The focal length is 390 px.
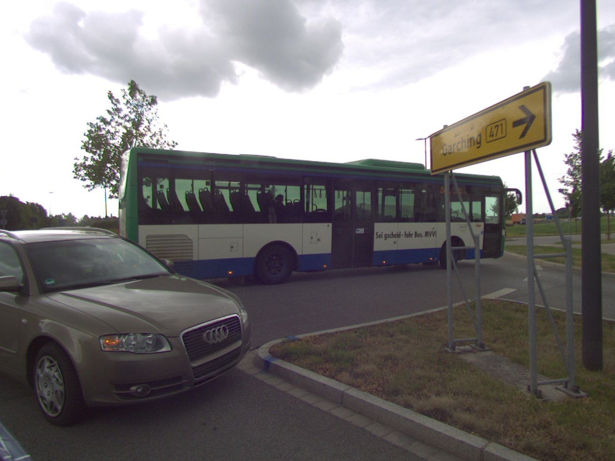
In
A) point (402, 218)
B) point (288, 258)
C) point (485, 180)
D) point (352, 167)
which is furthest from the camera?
point (485, 180)

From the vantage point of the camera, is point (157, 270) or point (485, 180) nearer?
point (157, 270)

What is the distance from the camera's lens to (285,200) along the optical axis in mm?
9248

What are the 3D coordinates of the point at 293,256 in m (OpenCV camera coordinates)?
(-0.35, 0.59, 9.40)

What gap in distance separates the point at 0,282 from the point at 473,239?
11776mm

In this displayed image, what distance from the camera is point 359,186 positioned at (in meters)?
10.3

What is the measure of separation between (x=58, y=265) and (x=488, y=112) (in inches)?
214

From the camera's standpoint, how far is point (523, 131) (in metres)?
3.13

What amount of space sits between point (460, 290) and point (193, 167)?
242 inches

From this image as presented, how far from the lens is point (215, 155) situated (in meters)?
8.47

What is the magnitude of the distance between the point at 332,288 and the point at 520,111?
608 cm

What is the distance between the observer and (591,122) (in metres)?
2.68

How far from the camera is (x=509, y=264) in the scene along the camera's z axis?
44.2 feet

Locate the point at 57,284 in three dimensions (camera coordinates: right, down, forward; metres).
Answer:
(-3.29, 0.69, 5.14)

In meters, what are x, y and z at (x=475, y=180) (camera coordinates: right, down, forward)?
(5.26, -1.52, 12.35)

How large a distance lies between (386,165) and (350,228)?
211 cm

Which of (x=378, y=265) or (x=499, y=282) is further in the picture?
(x=378, y=265)

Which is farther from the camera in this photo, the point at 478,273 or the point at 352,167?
the point at 478,273

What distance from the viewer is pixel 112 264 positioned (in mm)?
4293

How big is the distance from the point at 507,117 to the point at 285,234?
641 centimetres

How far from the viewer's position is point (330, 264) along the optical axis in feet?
32.3

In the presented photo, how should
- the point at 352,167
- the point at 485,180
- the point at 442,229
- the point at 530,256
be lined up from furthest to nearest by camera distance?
the point at 530,256, the point at 485,180, the point at 442,229, the point at 352,167

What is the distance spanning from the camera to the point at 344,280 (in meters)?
10.0
